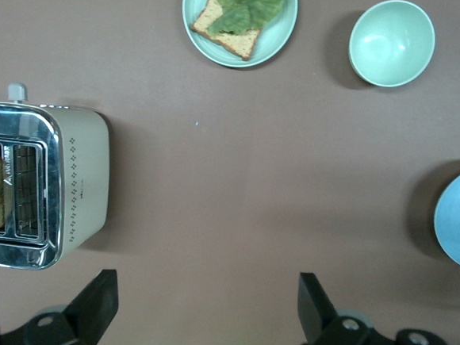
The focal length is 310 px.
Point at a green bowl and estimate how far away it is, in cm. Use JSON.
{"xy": [392, 44], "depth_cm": 53.5}
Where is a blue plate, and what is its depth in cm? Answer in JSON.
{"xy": [457, 211], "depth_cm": 57.4}
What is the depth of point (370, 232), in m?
0.607
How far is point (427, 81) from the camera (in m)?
0.552
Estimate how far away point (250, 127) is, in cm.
58.5
